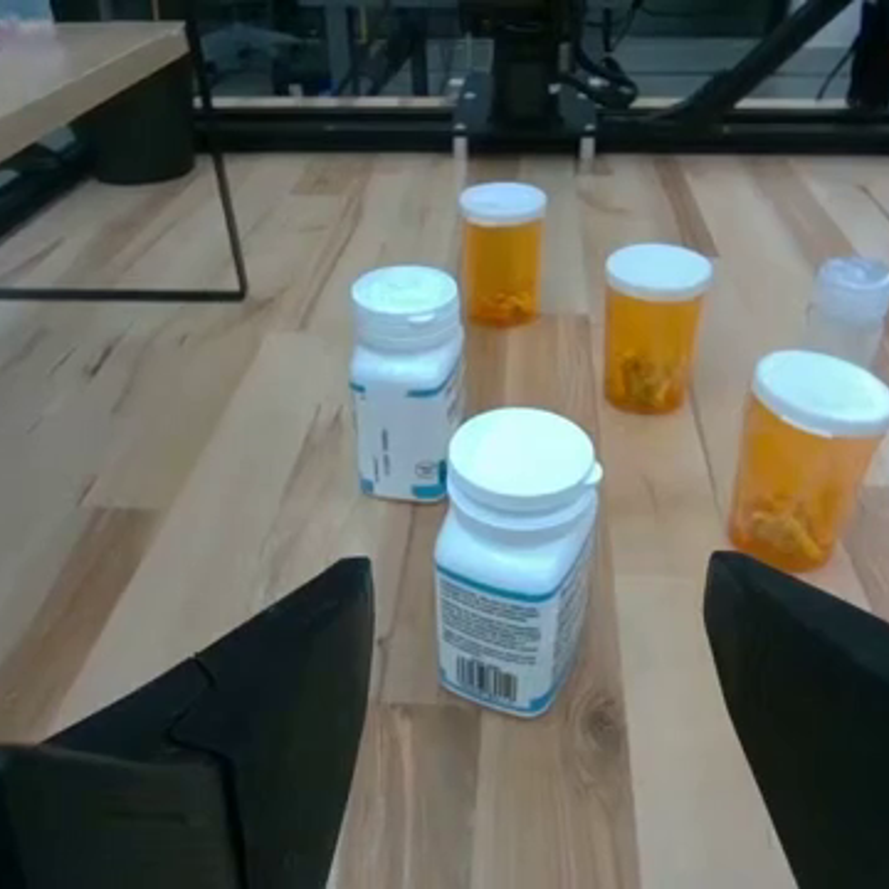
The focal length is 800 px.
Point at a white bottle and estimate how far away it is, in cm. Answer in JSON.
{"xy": [514, 544], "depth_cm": 20.8}
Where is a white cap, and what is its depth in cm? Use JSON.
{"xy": [821, 393], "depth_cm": 25.8}
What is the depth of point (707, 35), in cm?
336.6
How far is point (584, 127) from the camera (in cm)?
67.8
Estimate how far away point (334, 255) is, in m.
0.52
